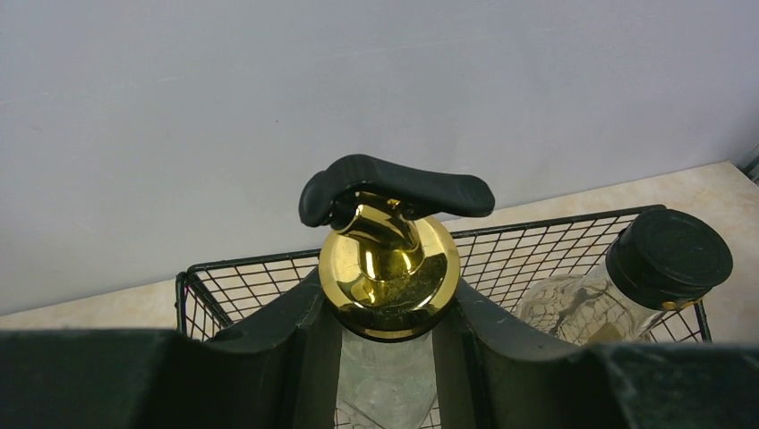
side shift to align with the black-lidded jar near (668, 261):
96 mm right
